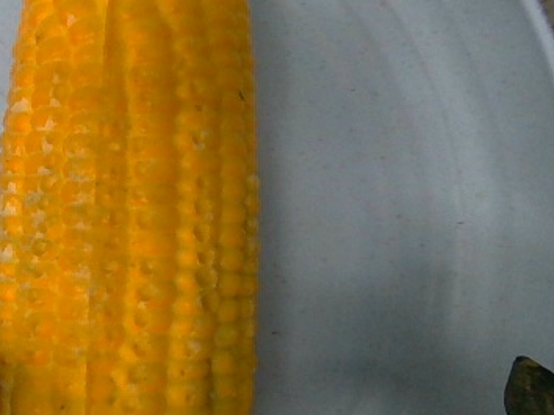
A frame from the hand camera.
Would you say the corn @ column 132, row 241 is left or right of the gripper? left
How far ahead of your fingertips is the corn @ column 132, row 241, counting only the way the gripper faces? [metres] 0.007
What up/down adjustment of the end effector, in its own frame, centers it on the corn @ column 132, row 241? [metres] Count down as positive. -0.020
